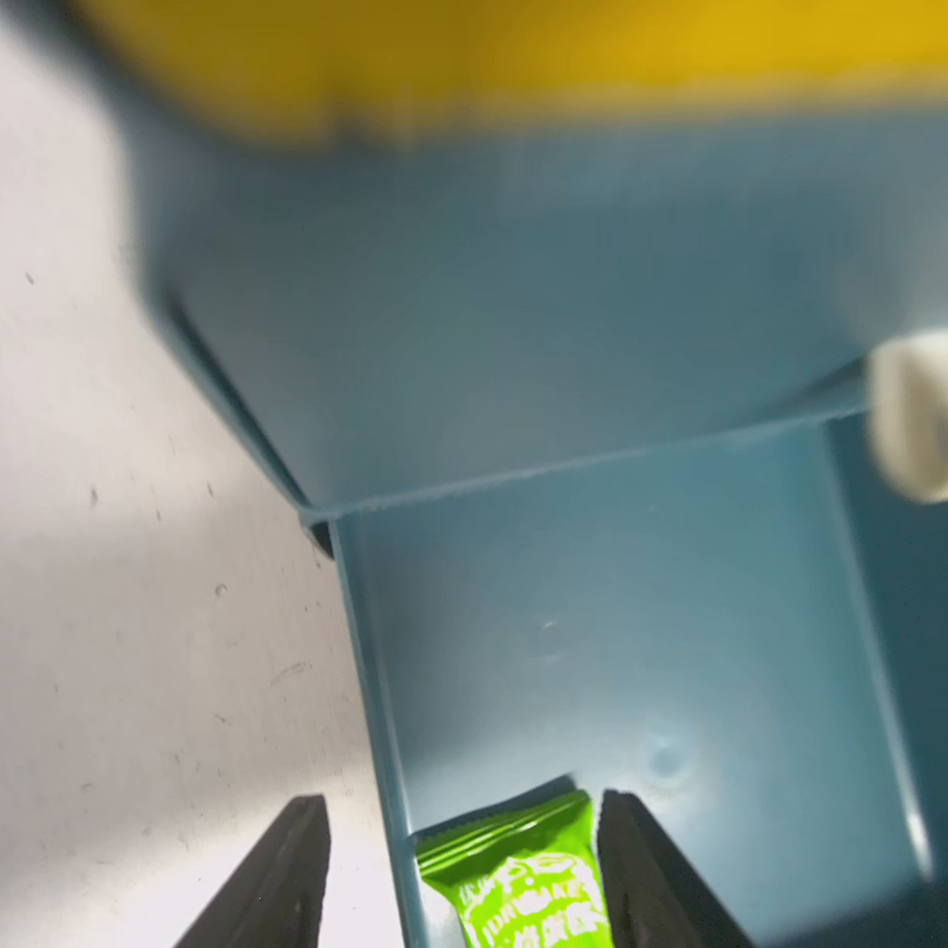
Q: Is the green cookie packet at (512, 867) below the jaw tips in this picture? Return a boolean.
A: True
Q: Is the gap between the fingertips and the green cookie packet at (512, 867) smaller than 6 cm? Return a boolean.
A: False
